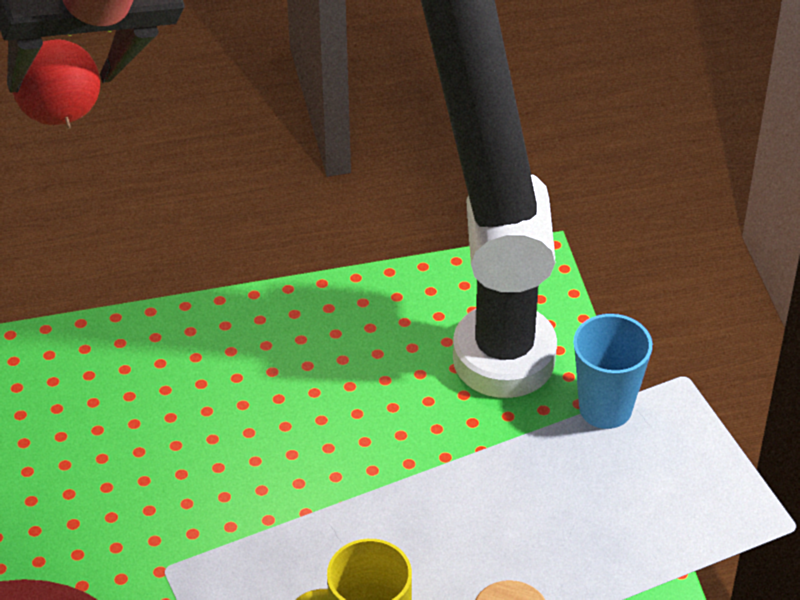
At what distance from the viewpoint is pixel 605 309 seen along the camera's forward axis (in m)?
3.21

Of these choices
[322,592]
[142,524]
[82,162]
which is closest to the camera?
[322,592]

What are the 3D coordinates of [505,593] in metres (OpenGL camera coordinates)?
(0.088, -0.246, -1.718)

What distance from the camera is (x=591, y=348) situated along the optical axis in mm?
1967

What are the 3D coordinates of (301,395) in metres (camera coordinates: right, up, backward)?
(-0.097, -0.094, -2.009)

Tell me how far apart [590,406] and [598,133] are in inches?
62.48

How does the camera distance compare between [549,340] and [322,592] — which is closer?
[322,592]

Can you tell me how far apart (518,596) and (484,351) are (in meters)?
0.34

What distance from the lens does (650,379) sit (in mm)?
3118

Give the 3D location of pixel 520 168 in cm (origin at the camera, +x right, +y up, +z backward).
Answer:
(10.7, 11.7, -181.8)

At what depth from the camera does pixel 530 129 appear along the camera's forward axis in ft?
11.47

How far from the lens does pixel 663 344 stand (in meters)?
3.17

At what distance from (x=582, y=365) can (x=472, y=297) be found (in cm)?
21.4

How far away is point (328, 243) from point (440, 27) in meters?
1.64

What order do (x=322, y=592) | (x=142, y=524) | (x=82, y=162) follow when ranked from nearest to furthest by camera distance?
1. (x=322, y=592)
2. (x=142, y=524)
3. (x=82, y=162)

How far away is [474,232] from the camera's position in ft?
6.16

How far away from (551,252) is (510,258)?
0.124 ft

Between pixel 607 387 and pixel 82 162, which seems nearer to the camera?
pixel 607 387

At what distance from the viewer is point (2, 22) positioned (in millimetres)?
1623

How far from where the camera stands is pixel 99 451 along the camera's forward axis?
77.29 inches

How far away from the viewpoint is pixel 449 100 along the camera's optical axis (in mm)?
1758

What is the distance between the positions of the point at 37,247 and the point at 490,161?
1658 mm
